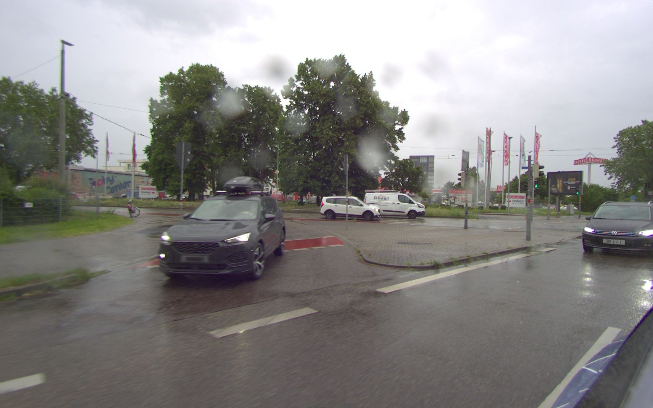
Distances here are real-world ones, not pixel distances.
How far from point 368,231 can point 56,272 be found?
12.0 m

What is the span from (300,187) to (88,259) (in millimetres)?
39715

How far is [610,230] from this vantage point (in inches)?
406

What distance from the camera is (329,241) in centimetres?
1217

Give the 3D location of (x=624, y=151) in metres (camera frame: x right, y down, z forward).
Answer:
(45.18, -6.93, 50.43)

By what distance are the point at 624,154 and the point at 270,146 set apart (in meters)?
57.2

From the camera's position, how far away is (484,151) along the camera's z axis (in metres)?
55.8

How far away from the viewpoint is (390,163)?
58421mm

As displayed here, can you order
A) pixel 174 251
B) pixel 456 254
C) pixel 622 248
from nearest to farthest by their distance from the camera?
1. pixel 174 251
2. pixel 456 254
3. pixel 622 248

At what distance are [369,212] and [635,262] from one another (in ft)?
50.3

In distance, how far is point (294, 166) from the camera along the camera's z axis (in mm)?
48317

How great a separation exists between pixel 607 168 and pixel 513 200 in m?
14.2

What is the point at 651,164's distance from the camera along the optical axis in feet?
148

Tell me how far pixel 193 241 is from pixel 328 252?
4.52 metres

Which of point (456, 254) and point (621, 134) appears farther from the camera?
point (621, 134)

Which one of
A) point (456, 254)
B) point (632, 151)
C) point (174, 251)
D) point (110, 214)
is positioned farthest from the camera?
point (632, 151)

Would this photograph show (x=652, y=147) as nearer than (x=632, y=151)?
Yes

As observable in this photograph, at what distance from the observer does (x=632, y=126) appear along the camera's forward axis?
1861 inches

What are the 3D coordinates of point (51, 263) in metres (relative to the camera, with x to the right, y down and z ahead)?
(-6.24, 1.41, 7.77)

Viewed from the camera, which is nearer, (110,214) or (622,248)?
(622,248)

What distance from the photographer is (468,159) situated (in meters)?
19.5

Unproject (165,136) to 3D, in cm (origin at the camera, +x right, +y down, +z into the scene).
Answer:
(-2795, -1095, 6041)

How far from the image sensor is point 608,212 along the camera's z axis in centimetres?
1240
